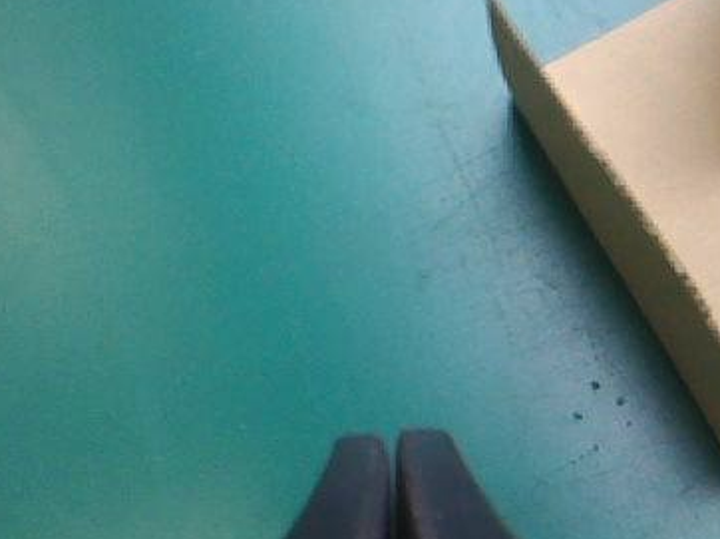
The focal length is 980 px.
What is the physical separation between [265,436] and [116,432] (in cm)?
6.1

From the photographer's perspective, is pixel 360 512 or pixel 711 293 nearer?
pixel 360 512

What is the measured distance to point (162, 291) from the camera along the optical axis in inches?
16.02

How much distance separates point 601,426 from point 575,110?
12.5cm

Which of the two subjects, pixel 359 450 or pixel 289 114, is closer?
pixel 359 450

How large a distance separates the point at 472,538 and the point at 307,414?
0.300 m

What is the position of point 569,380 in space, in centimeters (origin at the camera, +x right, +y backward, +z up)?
(8.1, -37.7, -4.3)

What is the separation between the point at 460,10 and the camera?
0.411m

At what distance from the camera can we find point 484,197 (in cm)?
39.5

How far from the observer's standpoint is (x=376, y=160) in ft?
1.325

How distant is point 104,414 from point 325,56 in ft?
0.570

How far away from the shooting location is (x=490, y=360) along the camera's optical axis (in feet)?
1.254

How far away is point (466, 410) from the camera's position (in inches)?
14.92

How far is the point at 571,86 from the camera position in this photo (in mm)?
395

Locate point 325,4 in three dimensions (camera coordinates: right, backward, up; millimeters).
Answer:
(-15, -421, 114)

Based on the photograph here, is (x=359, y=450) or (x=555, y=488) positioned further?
(x=555, y=488)

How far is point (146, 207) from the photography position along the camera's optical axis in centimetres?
41.6

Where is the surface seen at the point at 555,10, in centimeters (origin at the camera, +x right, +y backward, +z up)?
(8.1, -40.5, 10.7)

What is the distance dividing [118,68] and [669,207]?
9.45 inches

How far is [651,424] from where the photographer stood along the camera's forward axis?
36.9 centimetres

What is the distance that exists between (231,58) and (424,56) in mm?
83
